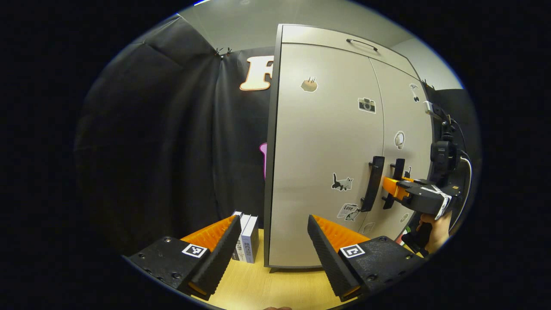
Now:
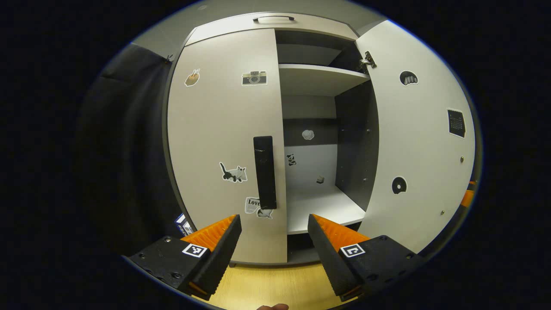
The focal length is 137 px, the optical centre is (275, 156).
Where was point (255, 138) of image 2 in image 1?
[374, 157]
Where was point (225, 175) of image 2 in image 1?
[334, 185]
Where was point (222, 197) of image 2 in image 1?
[322, 204]
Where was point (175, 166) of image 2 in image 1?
[277, 172]
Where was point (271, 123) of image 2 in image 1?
[377, 146]
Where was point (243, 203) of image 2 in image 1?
[340, 208]
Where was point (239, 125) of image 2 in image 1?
[356, 143]
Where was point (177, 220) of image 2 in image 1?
hidden
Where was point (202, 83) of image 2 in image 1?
[319, 93]
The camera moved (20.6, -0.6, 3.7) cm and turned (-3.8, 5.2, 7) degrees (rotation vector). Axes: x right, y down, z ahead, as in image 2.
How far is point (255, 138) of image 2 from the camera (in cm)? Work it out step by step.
Same point in image 1: (374, 157)
Lens distortion: too large to triangulate
Depth by eye ~ 20.3 cm
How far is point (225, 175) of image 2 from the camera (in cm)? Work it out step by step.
Same point in image 1: (334, 185)
Lens distortion: too large to triangulate
Depth by eye ~ 25.3 cm
